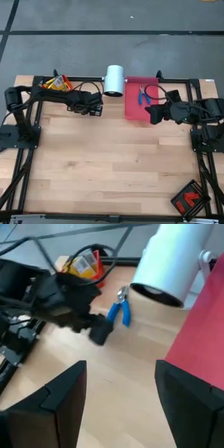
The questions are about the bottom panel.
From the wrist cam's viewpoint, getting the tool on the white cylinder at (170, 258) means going up.
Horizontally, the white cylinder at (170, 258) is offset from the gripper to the right.
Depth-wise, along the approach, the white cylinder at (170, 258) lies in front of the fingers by 10.0 in.
